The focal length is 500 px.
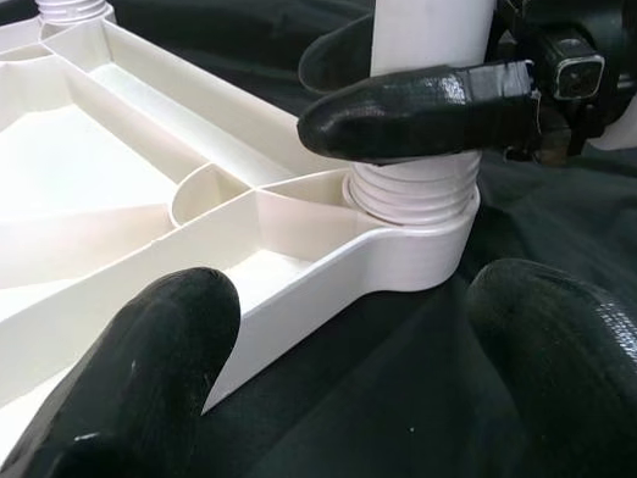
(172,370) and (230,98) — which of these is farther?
(230,98)

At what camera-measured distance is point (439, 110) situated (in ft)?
0.369

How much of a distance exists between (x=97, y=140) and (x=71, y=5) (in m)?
0.103

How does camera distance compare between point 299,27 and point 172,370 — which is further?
point 299,27

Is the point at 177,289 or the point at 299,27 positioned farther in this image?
the point at 299,27

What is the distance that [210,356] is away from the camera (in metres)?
0.085

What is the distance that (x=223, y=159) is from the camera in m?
0.212

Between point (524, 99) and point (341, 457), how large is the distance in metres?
0.095

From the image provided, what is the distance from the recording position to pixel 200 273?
9.4 cm

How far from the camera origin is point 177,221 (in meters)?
0.140

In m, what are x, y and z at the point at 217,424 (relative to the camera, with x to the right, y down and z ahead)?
(-0.026, 0.048, 0.124)

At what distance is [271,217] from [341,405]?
58mm

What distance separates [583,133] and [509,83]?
3.0cm

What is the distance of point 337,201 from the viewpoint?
15.2 cm

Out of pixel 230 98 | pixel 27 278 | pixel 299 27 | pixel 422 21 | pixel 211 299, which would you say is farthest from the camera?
pixel 299 27

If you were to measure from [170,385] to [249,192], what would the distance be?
0.284 feet

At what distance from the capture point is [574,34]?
121 mm

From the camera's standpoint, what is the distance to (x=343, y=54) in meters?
0.171

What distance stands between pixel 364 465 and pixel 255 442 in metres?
0.027

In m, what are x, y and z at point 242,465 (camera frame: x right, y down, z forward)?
(-0.018, 0.054, 0.116)

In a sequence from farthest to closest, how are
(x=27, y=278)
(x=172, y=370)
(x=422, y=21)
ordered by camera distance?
1. (x=27, y=278)
2. (x=422, y=21)
3. (x=172, y=370)

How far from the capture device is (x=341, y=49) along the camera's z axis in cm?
17.2

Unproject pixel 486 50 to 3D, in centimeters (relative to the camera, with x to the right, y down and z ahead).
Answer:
(4.3, -4.8, 13.0)
